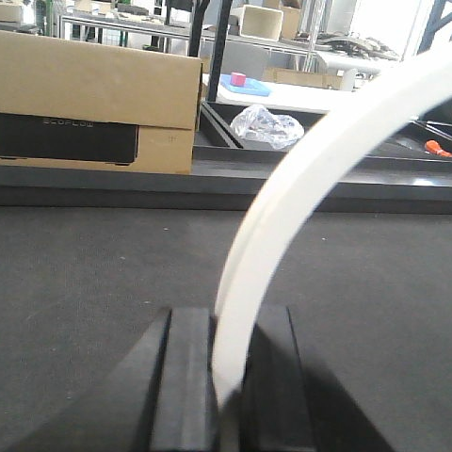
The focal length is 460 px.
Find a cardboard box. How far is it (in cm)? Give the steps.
Location: (18, 99)
Endpoints: (57, 167), (65, 40)
Size in the image = √((65 - 57)² + (167 - 40)²) = 127 px
True size ≈ 21.5 cm
Distance from the camera = focal length · true size / size in the image = 460 · 21.5 / 127 = 77.9 cm
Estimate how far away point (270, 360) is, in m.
0.09
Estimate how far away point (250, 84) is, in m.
2.33
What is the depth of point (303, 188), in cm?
9.2
